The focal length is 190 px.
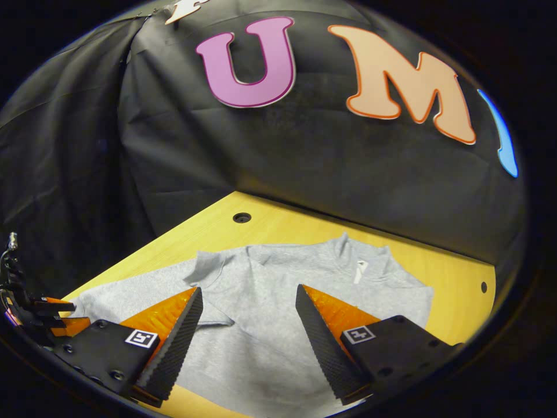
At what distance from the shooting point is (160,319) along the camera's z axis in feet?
0.247

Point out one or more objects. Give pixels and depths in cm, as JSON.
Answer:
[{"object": "white tag", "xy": [359, 270], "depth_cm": 33.0}, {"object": "sweatshirt", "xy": [284, 290], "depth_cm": 31.6}]

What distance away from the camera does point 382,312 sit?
0.231m

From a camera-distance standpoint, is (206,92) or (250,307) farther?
(206,92)

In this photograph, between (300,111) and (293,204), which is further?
(293,204)

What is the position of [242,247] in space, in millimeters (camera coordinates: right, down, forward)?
(-73, 92, 376)

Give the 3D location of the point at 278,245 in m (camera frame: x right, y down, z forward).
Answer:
(0.002, 0.092, 0.405)

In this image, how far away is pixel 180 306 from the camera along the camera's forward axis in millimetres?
96

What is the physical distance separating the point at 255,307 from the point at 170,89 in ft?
2.012

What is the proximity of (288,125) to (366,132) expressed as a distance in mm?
186

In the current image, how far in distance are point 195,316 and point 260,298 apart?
0.211 m

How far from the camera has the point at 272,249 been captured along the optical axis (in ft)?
1.251

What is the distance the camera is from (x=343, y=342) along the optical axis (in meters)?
0.066

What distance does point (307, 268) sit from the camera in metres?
0.355

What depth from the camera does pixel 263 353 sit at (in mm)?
189

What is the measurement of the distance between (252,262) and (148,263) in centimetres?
23.3

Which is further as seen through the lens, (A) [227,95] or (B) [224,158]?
(B) [224,158]

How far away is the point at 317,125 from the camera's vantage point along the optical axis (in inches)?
14.99
